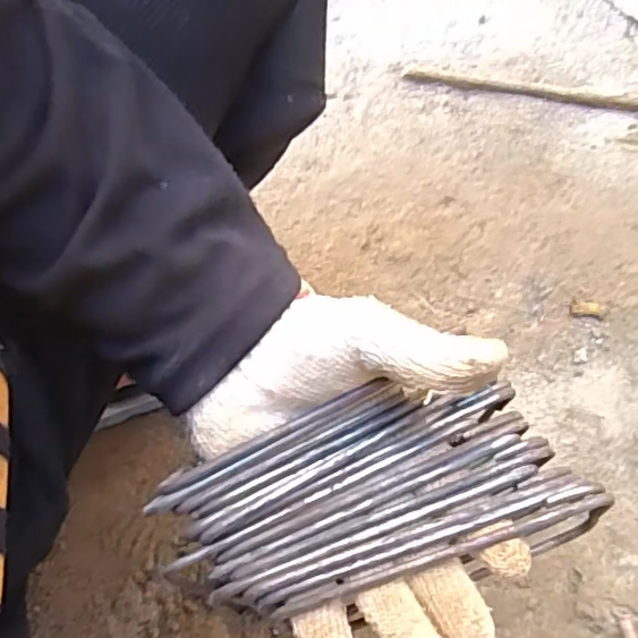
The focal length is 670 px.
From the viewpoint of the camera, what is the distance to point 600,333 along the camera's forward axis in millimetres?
529

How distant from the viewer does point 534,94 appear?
0.61 metres

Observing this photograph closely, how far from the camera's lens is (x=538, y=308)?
54.5cm

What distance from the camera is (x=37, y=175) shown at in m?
0.26

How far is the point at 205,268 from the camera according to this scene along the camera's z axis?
27.3cm

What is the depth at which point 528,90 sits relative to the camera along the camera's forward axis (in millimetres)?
617

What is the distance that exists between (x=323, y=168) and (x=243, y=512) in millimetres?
420

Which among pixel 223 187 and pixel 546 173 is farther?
pixel 546 173

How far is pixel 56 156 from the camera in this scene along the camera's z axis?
10.05 inches

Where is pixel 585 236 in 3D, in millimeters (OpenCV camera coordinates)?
(234, -72, 560)

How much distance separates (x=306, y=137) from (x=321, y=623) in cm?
48.9

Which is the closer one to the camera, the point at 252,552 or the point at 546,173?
the point at 252,552

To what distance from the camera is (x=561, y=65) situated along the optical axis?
2.046 ft

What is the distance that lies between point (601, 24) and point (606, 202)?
0.643ft

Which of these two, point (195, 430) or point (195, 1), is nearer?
point (195, 430)

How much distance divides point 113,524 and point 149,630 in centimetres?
7.9

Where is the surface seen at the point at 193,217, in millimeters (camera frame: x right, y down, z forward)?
(-49, -41, 280)

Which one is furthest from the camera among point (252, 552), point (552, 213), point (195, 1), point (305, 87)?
point (552, 213)

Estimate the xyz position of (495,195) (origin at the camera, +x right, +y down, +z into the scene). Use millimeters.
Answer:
(161, -111, 589)

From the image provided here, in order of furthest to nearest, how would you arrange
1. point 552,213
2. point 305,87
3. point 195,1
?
point 552,213 > point 305,87 > point 195,1

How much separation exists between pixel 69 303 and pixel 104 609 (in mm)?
292

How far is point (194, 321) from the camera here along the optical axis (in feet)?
0.89

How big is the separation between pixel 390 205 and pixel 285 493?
37.5cm
